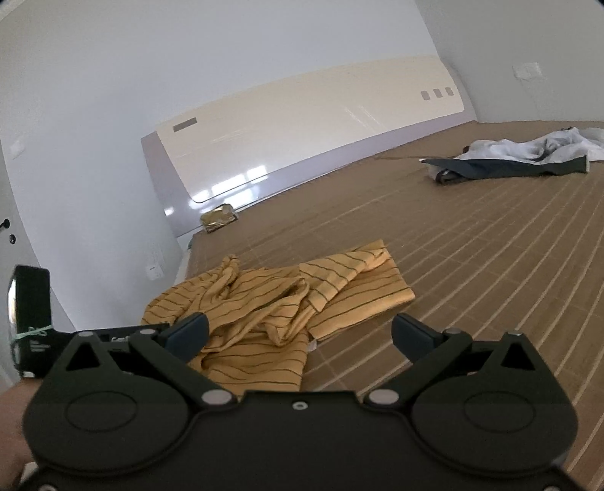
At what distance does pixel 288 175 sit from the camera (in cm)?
121.6

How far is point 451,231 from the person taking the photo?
38.8 cm

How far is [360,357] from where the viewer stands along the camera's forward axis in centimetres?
24.3

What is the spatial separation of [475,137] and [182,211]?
4.158 ft

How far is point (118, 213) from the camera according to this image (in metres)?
1.048

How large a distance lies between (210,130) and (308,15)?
849 millimetres

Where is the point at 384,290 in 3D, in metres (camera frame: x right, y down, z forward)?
(0.095, 0.051, 0.317)

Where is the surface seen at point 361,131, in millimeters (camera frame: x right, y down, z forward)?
(287, -548, 1276)

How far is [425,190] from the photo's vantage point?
0.606 m

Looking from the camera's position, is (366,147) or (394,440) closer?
(394,440)

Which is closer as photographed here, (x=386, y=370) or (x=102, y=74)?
(x=386, y=370)

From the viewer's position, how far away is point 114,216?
1.043 metres

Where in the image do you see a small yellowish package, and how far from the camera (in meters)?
(220, 218), 1.037 meters

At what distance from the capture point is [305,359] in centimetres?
26.3

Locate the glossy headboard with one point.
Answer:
(302, 151)

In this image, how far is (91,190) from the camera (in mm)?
990

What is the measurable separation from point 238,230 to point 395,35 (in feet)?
4.897

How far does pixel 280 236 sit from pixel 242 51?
1.016m

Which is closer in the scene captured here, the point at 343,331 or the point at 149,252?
the point at 343,331
